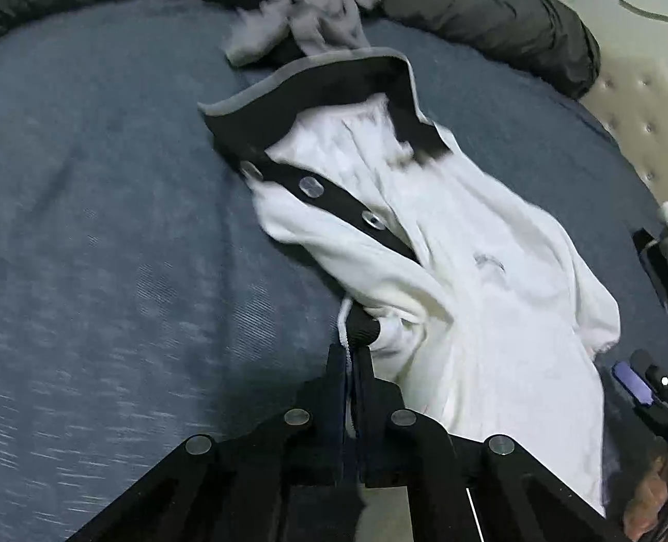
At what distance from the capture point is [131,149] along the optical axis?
0.194 metres

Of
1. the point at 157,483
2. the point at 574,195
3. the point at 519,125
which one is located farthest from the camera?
the point at 519,125

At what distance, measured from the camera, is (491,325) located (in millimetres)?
190

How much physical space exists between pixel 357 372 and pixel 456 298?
99 mm

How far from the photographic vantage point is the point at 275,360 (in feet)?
0.514

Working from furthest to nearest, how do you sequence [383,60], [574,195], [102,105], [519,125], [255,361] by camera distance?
[519,125] > [574,195] > [383,60] > [102,105] > [255,361]

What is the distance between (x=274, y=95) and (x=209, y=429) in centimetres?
23.6

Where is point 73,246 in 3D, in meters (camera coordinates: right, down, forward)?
(-0.160, -0.014, 0.146)

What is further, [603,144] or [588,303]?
[603,144]

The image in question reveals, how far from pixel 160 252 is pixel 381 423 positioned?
0.494 feet

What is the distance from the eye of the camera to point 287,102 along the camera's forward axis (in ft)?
0.766

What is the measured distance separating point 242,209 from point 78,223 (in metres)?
0.114

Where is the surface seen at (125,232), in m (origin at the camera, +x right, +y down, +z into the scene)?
(-0.127, -0.023, 0.163)

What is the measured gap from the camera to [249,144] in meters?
0.206

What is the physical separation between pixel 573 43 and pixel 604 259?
71.0cm

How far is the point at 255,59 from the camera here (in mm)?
291

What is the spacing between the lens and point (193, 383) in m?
0.138

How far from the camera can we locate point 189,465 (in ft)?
0.189

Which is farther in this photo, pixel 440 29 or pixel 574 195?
pixel 440 29

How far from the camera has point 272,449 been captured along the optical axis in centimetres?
6.6

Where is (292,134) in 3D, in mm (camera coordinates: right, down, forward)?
(-34, -108, 236)

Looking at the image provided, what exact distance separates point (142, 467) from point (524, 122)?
0.656 meters
